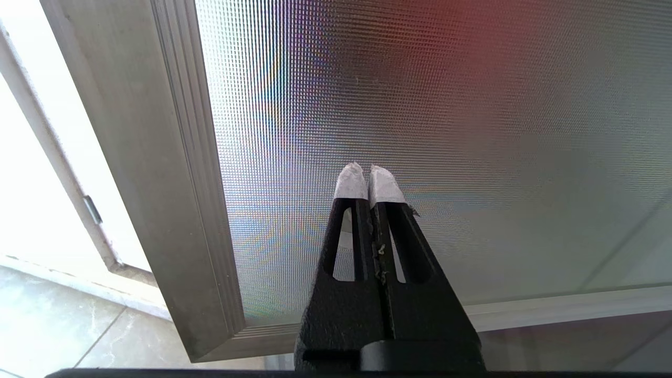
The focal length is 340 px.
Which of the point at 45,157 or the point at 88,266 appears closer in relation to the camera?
the point at 45,157

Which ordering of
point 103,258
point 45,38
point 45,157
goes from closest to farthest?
1. point 45,38
2. point 45,157
3. point 103,258

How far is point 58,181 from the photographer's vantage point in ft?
2.872

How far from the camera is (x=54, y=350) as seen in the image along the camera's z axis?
3.501 feet

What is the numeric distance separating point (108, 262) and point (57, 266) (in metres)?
0.263

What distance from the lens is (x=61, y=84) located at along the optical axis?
0.711m

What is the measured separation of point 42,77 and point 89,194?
330 mm

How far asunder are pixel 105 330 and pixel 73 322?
11.6cm

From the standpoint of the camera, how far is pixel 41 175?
87.6 cm

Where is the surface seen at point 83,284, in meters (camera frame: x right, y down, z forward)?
(-0.899, 0.337, 1.192)

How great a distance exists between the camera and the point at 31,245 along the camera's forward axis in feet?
3.732

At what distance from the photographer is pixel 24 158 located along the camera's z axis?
0.851 meters

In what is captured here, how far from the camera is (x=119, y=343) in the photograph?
1101 millimetres

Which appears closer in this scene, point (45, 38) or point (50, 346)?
point (45, 38)

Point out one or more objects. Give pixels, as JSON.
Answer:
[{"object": "door", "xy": [445, 105]}]

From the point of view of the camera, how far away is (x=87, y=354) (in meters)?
1.067

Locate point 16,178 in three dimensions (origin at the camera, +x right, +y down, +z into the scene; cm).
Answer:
(-87.3, -2.9, 91.6)

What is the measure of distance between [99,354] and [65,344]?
0.122m
